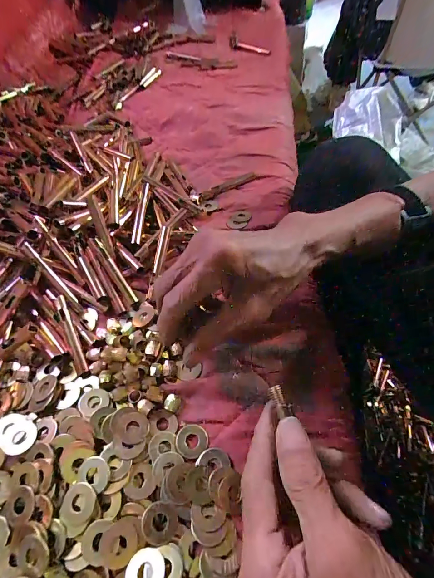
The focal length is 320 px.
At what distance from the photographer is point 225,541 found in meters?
0.211

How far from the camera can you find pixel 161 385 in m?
0.276

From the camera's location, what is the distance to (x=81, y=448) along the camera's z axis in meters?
0.238

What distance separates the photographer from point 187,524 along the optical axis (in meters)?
0.221

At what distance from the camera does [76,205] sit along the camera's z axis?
0.368 m

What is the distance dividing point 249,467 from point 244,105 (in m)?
0.567

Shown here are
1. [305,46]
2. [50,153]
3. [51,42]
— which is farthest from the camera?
[305,46]

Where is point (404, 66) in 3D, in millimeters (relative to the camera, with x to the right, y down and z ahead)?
(600, -714, 1014)

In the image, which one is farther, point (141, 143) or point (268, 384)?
point (141, 143)

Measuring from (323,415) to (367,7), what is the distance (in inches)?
57.95

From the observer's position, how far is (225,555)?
0.676 feet

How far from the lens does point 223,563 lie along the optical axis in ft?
0.668

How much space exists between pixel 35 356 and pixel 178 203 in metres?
0.234

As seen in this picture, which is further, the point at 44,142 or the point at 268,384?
the point at 44,142

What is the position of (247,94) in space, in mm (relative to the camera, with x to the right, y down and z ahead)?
(56, -359, 582)

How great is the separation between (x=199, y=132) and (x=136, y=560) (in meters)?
0.535

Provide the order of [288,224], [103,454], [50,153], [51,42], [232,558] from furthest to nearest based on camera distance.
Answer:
[51,42] > [50,153] > [288,224] > [103,454] > [232,558]

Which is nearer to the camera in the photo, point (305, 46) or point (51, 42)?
point (51, 42)

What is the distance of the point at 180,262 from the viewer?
9.16 inches

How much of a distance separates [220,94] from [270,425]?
596mm

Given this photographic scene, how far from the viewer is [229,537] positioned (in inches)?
8.36

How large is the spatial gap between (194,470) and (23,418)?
0.146m

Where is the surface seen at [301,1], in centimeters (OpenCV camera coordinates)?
(33.6, -114.2, 125.4)
